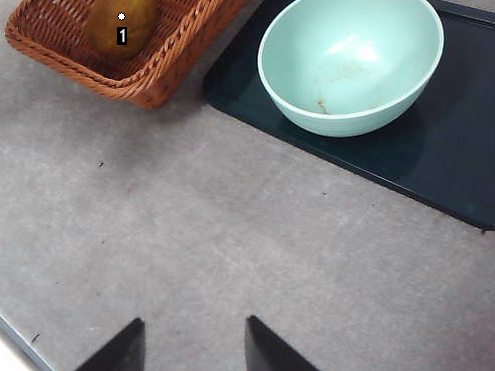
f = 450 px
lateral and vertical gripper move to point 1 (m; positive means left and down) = 0.062, -0.095
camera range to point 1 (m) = 0.398
